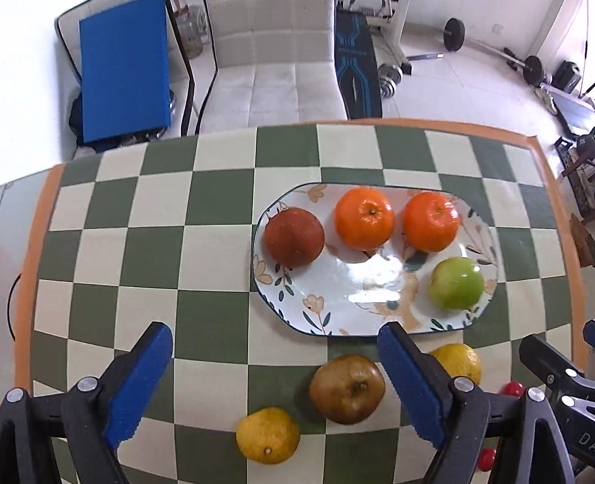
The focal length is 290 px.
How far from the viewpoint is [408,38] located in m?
1.650

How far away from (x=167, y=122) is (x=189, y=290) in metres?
0.635

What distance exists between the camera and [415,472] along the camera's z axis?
0.227 meters

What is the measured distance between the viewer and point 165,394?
25.4 cm

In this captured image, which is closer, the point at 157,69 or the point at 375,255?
the point at 375,255

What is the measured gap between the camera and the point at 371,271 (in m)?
0.297

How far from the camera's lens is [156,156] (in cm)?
35.3

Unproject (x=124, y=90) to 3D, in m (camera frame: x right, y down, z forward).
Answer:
(-0.493, -0.448, 0.642)

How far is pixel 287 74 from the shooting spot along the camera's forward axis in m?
0.828

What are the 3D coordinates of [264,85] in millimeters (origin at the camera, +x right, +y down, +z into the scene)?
(-95, -495, 811)

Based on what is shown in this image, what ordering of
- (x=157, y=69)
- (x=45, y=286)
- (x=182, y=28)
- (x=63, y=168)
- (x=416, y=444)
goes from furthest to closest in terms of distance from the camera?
(x=182, y=28) → (x=157, y=69) → (x=63, y=168) → (x=45, y=286) → (x=416, y=444)

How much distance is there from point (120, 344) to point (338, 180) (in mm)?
324

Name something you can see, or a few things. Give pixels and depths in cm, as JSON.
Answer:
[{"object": "brown pear", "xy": [347, 389], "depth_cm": 21.4}, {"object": "small yellow citrus", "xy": [268, 435], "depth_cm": 20.3}, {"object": "white padded chair", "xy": [271, 43], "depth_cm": 78.2}, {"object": "yellow orange", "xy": [461, 360], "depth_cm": 22.1}]

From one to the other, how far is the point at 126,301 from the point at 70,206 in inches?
7.45

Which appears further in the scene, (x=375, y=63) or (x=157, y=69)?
(x=375, y=63)

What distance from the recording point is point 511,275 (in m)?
0.305

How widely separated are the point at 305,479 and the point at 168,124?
865 mm

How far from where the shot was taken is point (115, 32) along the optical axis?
54.6cm
